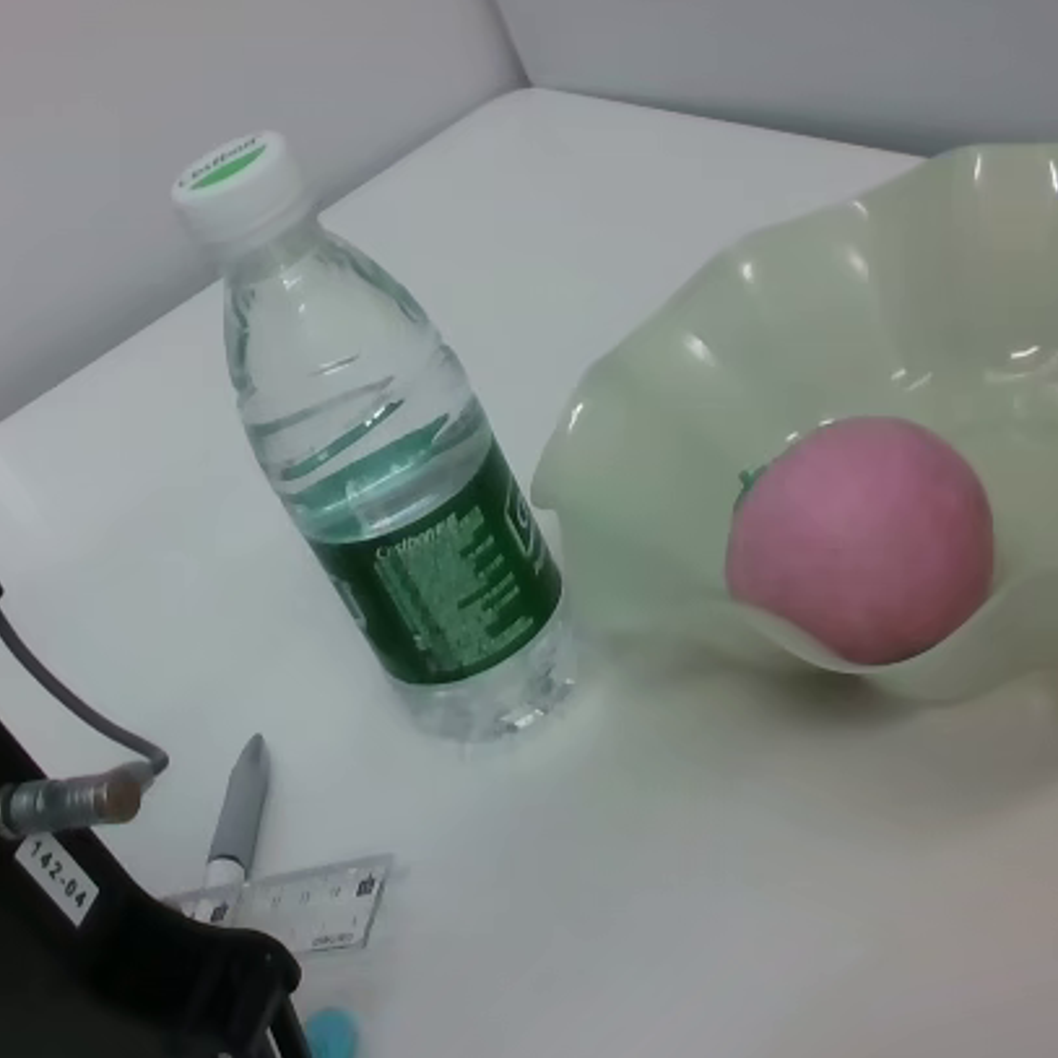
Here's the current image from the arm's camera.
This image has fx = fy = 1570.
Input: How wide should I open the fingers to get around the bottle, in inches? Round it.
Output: About 2 in, judging by the image.
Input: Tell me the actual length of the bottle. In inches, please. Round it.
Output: 7 in, roughly.
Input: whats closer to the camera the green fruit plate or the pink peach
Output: Looks like the pink peach.
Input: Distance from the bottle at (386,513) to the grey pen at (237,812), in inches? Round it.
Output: roughly 4 in
